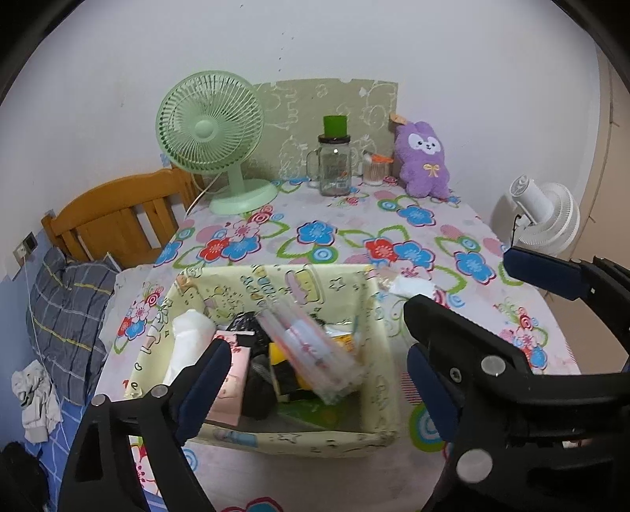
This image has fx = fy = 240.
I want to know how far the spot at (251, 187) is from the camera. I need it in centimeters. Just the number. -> 56.4
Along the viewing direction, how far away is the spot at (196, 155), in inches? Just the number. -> 14.8
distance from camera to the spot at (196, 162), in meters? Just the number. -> 0.389
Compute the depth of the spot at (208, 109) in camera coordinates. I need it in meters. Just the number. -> 0.315
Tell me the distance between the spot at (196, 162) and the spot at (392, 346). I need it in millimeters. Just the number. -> 456
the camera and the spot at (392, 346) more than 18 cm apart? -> Yes.
